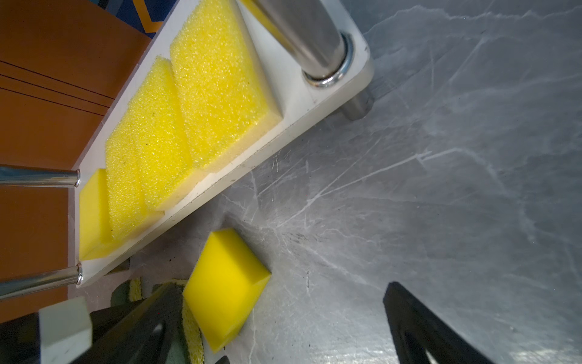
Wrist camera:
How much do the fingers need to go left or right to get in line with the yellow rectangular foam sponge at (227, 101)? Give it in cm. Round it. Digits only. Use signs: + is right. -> -3
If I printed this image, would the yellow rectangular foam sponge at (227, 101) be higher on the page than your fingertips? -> yes
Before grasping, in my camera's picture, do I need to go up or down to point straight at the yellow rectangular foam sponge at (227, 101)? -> up
